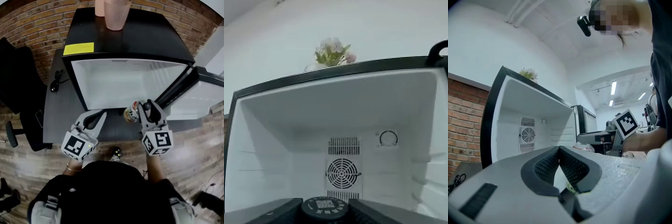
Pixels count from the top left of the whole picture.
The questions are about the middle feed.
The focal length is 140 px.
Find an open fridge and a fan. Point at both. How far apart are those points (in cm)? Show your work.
Open fridge: at (272, 164), depth ≈ 36.3 cm
Fan: at (343, 171), depth ≈ 36.8 cm
Offset in the image plane ≈ 19.1 cm
Depth offset = 36.8 − 36.3 = 0.5 cm
Straight-line distance = √(offset in the image plane² + depth offset²) = √(19.1² + 0.5²) = 19.1 cm
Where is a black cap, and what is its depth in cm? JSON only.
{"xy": [324, 222], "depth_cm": 8.2}
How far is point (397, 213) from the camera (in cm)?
7.3
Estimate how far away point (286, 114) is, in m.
0.318
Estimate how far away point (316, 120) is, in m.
0.348
